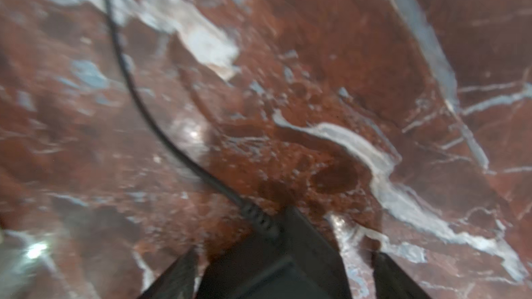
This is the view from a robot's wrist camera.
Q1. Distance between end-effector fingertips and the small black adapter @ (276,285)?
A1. 2.8 cm

